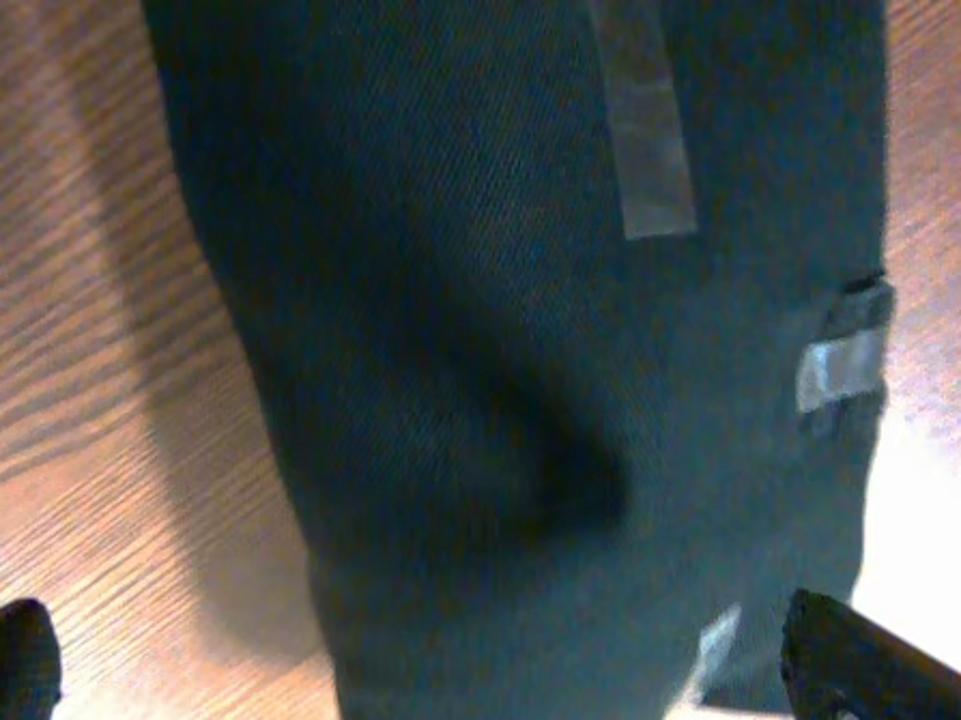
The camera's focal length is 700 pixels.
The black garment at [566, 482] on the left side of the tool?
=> No
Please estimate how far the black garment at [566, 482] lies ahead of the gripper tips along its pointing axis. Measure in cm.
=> 4
